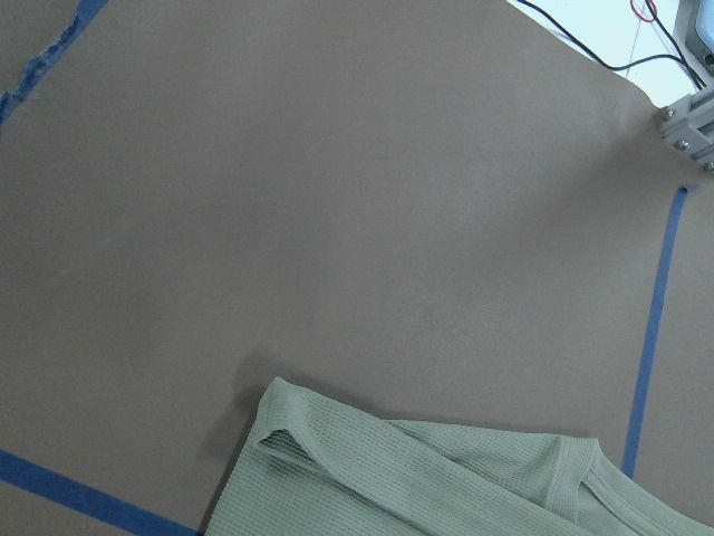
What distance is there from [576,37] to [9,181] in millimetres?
567

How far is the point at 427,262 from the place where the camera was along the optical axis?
12.02 inches

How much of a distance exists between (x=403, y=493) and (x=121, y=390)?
14.6 centimetres

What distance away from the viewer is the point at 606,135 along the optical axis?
1.276ft

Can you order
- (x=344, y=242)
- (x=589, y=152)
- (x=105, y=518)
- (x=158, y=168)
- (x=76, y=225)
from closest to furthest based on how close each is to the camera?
(x=105, y=518) → (x=76, y=225) → (x=158, y=168) → (x=344, y=242) → (x=589, y=152)

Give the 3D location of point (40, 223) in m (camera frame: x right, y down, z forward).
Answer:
(-0.145, -0.022, 0.238)

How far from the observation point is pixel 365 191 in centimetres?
30.3

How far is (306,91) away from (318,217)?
0.079 m

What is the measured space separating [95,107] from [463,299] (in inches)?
8.79

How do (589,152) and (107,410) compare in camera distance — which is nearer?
(107,410)

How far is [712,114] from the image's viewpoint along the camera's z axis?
374mm

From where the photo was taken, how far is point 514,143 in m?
0.354

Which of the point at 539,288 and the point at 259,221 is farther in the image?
the point at 539,288

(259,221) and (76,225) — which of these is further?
(259,221)

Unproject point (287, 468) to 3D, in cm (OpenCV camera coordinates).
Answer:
(-3.4, 9.4, 24.7)

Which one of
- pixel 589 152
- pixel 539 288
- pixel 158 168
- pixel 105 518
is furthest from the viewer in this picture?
pixel 589 152

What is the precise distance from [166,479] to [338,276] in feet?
0.420

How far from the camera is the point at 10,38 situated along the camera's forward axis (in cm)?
25.4

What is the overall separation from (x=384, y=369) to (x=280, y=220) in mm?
98

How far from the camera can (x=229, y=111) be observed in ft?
0.937

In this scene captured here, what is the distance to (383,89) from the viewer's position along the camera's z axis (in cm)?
32.7

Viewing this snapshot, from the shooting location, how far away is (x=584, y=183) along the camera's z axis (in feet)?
1.206

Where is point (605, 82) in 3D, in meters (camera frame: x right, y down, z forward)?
(0.193, -0.147, 0.404)
